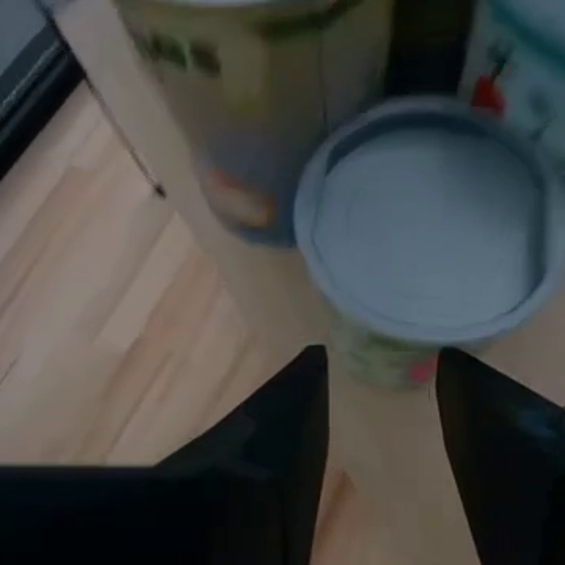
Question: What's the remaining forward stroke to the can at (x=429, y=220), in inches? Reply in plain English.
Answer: Ignoring sideways offset, the can at (x=429, y=220) is ahead of the fingertips along the tool axis by 0.9 inches.

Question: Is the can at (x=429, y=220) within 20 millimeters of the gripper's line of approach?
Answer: nope

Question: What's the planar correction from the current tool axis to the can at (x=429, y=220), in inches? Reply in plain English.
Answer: The sideways and vertical offset from the gripper's axis to the can at (x=429, y=220) is 0.4 inches to the right and 1.1 inches up.

